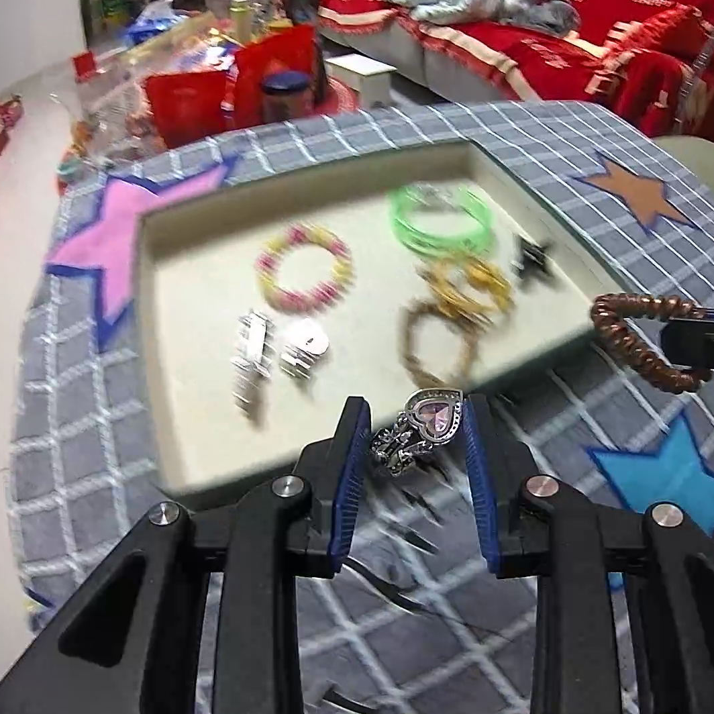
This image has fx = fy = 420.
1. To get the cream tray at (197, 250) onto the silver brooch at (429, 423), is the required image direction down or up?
down
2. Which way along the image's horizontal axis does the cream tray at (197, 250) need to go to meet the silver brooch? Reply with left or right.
right
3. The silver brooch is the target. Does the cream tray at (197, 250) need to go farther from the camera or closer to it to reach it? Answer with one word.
closer
